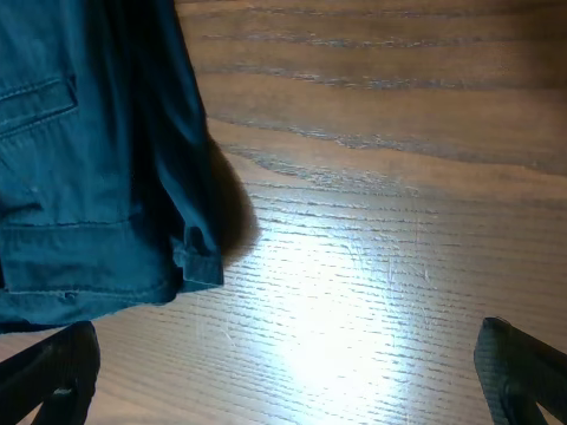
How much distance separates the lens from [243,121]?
0.615ft

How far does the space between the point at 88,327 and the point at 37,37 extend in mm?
155

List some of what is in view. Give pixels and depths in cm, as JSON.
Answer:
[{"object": "shorts", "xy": [64, 154], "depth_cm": 19.0}]

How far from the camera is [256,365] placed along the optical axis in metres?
0.230

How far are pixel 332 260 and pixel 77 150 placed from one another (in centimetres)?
13.7

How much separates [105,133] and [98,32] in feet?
0.148

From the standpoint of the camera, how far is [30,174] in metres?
0.200

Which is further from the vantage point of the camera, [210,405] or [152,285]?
[210,405]

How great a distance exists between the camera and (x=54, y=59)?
0.178m

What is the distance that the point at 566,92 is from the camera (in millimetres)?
145

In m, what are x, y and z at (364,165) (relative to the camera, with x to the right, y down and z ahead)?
(0.037, -0.021, 0.176)

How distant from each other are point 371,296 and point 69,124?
0.561 ft

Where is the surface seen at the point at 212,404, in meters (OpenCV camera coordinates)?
(-0.047, 0.126, 0.251)

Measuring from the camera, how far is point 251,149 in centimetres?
19.1

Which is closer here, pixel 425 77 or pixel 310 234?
pixel 425 77

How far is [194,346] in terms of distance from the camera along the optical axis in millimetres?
241

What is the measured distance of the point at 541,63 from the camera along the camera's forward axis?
5.69 inches

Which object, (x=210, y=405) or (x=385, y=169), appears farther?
(x=210, y=405)
